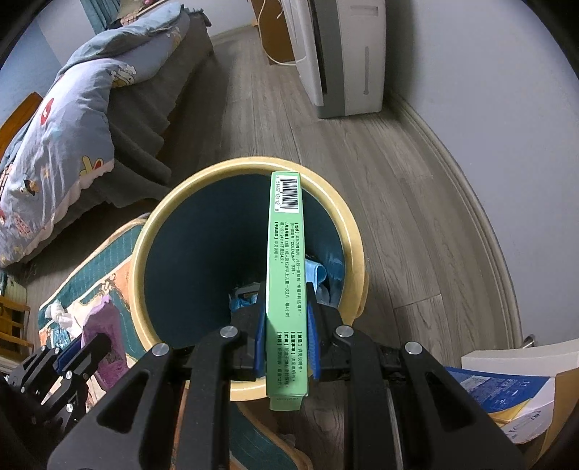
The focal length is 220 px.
the depth at the bin at (174,195)? Give it in centimetres. Just the number.
25.4
Which object has the greater depth, the green medicine box at (286,253) or the point at (322,391)?
point at (322,391)
What's the camera's distance to the point at (422,115)? Give it in centimetres. Just the number.
48.7
Report the depth value at the point at (127,94). Give it in centimetres. Just the number.
39.7
Estimate the distance from the camera to the point at (244,146). Give it in centimetres. Just the number.
66.5
From this vantage point, how far off is the point at (247,270)? Give it in centimetres. Just the number.
40.2
Of the point at (159,366) and the point at (248,112), which has the smaller depth?
point at (159,366)
